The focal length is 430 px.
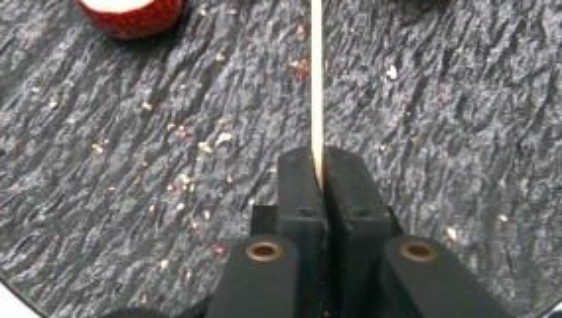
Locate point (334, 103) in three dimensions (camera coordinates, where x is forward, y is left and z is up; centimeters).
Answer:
(12.2, -1.5, 1.6)

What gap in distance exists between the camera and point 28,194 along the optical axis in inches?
4.22

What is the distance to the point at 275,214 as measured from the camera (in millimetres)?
90

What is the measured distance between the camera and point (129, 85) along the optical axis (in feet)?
0.397

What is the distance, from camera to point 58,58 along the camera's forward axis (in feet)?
0.393

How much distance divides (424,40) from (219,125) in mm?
64

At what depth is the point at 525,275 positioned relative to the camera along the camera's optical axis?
4.01 inches

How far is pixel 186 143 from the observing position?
0.118 meters

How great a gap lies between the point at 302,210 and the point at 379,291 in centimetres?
2.0

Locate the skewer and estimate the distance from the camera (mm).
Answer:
(318,48), 125 mm

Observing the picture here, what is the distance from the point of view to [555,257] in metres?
0.102

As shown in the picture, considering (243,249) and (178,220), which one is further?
(178,220)

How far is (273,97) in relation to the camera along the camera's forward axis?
0.402 ft

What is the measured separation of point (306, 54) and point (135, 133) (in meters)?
0.054

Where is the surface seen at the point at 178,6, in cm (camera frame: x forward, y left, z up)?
(11.8, 2.9, 4.2)

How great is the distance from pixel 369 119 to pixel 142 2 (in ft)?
0.223

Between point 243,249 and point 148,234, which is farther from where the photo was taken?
point 148,234
